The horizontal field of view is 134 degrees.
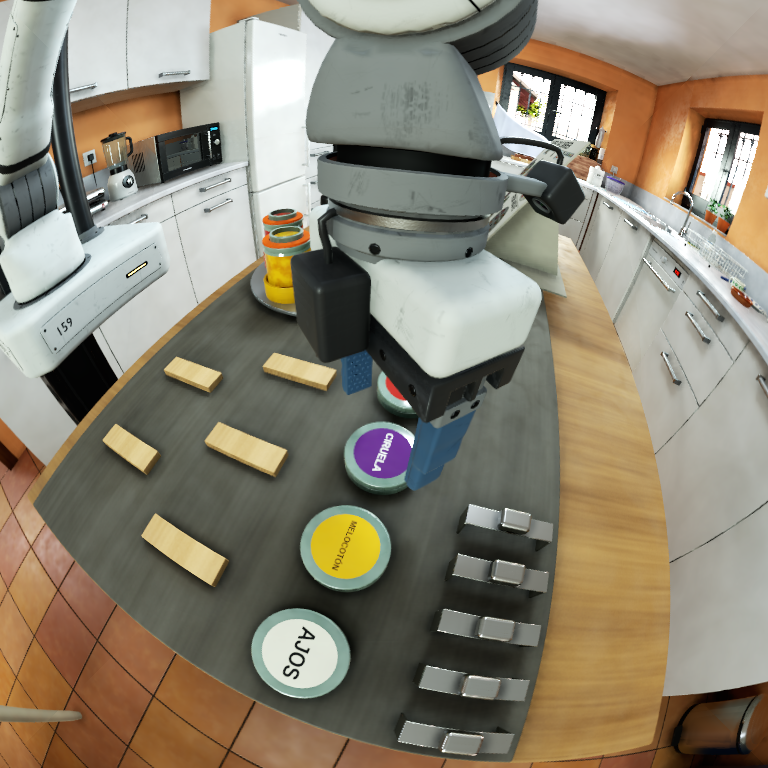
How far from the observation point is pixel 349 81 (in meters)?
0.06

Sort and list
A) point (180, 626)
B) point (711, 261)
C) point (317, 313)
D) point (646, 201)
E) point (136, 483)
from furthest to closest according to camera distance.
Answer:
point (646, 201)
point (711, 261)
point (136, 483)
point (180, 626)
point (317, 313)

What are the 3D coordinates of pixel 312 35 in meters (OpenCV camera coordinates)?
(-0.529, -2.577, 1.388)

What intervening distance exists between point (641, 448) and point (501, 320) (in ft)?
1.06

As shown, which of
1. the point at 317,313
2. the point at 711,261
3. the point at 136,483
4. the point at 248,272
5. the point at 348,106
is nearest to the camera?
the point at 348,106

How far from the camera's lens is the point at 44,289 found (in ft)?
0.90

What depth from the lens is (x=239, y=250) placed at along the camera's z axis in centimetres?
184.8

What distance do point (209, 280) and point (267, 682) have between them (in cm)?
199.2

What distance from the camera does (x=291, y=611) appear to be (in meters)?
0.15

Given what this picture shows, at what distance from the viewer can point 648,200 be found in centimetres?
222.7

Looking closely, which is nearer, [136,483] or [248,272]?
[136,483]

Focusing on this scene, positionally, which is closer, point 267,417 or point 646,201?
point 267,417

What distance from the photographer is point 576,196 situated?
0.13m

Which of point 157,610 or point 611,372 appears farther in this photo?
point 611,372

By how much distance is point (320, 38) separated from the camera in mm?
1475

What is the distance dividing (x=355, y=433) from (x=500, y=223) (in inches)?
16.81

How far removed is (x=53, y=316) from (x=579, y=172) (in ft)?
13.94

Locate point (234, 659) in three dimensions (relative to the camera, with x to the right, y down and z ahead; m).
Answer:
(-0.092, 0.169, 0.136)

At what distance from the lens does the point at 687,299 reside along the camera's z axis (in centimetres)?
108.2

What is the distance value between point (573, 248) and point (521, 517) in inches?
31.06

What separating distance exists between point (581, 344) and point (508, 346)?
0.38 m

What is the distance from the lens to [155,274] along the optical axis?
44.9 cm

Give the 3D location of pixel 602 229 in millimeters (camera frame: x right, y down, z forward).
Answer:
(1997, -1412, 2298)
